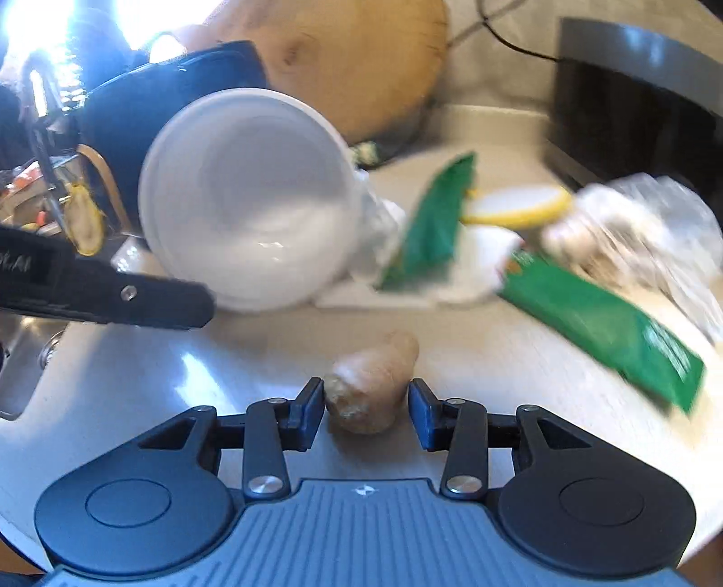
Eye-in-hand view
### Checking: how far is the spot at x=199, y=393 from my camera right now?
7.6 inches

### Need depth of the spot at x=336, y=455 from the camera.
6.3 inches

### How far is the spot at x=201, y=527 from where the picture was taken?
1.6 inches

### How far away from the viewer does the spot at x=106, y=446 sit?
6.3 inches

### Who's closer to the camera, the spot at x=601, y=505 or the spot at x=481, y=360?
The spot at x=601, y=505

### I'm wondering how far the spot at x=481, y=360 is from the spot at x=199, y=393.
7.0 inches

